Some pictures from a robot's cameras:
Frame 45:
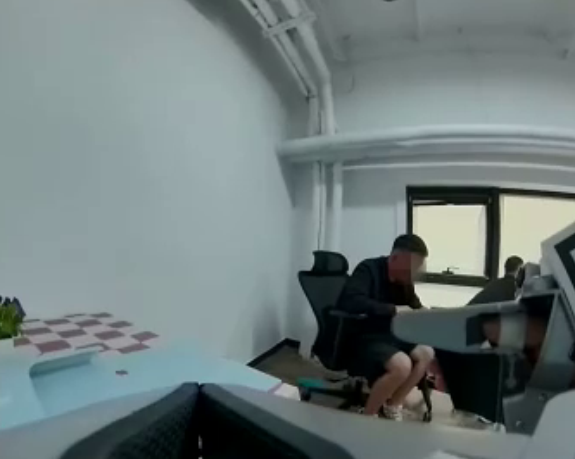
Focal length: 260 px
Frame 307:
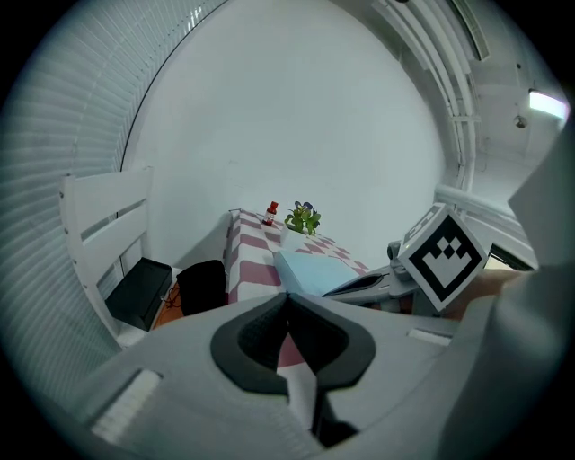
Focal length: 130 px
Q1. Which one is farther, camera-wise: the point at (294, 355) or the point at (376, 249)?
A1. That would be the point at (376, 249).

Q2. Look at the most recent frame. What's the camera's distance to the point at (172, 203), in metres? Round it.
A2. Roughly 0.5 metres.

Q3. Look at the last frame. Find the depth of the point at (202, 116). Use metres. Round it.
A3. The depth is 0.4 metres.

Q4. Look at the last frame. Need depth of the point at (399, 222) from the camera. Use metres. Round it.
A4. 1.2 metres from the camera.

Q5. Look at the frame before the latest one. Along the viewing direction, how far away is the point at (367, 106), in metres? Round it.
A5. Depth: 2.5 metres.

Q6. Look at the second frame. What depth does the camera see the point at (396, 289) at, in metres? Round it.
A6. The point at (396, 289) sits about 0.1 metres away.

